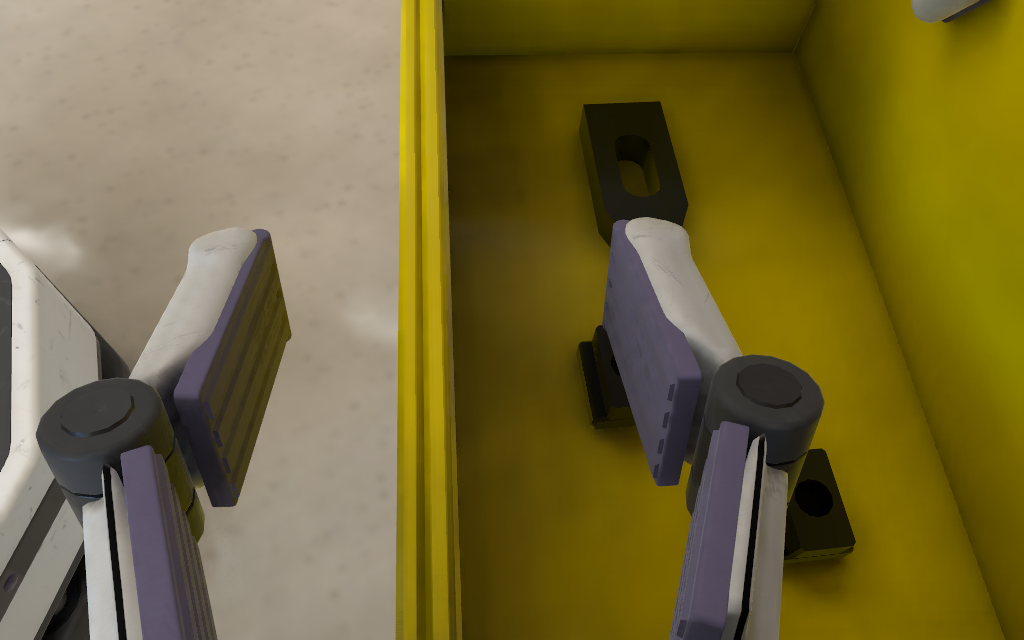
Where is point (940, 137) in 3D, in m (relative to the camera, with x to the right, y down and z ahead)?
(0.132, -0.056, 0.231)

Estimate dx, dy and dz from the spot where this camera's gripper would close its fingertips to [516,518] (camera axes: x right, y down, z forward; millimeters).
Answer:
(13, 60, 85)

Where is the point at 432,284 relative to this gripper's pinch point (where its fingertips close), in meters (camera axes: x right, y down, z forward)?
(-0.001, -0.004, -0.012)

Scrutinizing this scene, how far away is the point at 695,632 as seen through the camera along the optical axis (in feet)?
0.25

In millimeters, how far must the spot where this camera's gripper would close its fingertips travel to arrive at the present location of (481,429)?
104

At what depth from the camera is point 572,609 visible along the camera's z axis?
0.21m

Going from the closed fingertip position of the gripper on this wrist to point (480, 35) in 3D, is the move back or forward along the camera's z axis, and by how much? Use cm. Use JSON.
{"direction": "forward", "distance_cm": 17.1}

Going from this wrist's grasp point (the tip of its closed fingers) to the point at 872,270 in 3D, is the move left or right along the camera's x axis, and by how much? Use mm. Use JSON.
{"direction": "right", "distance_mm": 142}

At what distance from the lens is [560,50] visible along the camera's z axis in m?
0.32

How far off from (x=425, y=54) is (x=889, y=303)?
0.19 metres

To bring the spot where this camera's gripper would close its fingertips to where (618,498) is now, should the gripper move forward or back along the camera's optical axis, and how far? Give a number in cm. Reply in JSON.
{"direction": "forward", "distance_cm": 8.9}

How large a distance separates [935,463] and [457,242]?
172 millimetres

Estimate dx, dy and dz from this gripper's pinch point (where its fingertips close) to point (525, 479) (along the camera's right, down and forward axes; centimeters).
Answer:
(1.6, 5.0, 9.1)

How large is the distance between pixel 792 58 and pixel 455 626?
0.30m

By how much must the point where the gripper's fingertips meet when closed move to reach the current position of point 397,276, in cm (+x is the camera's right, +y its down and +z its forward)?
(-11.9, -4.8, 71.9)

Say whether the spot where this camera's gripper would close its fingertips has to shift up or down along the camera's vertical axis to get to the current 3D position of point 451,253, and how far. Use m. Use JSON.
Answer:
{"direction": "up", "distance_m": 0.022}

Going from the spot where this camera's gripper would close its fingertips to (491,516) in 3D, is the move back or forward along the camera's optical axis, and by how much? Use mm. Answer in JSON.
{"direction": "forward", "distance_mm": 85}

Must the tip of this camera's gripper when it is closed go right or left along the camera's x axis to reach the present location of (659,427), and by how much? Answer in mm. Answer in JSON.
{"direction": "right", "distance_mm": 34}

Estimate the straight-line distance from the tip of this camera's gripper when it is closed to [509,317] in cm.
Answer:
11.9

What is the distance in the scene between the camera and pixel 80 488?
0.09m
